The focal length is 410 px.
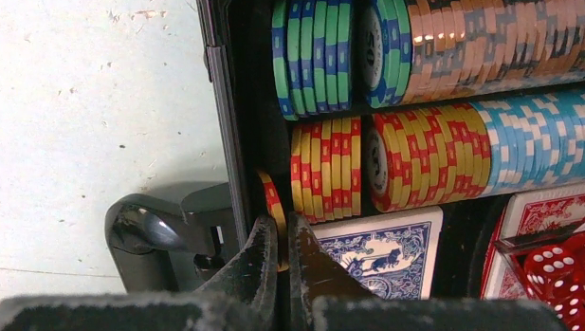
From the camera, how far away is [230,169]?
0.127m

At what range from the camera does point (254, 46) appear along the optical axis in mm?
117

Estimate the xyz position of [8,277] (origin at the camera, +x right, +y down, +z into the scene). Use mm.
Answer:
(-137, 54, 192)

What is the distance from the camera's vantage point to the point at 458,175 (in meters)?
0.147

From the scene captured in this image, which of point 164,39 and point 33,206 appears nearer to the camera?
point 164,39

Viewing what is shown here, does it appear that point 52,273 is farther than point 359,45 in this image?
Yes

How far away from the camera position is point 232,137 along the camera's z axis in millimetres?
121

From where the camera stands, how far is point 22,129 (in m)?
0.159

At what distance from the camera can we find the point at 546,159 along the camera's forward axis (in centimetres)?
15.1

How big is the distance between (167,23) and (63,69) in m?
0.043

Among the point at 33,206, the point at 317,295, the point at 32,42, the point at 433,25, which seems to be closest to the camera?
the point at 317,295

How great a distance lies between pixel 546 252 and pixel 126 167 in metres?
0.194

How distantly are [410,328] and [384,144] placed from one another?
0.118 metres

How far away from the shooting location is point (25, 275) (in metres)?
0.193

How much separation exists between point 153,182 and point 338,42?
0.106 m

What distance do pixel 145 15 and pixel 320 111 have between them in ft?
0.241

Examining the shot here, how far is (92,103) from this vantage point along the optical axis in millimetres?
159

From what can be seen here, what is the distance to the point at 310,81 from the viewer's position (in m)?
0.121

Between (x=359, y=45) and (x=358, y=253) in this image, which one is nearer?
(x=359, y=45)

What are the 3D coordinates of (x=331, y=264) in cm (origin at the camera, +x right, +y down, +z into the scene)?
(0.9, 2.3, 9.3)

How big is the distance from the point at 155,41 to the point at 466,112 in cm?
11.8

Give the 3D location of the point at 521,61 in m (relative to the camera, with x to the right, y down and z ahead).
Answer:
(0.072, -0.033, 0.129)

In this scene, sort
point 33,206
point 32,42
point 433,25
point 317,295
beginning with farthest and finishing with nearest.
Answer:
1. point 33,206
2. point 32,42
3. point 433,25
4. point 317,295
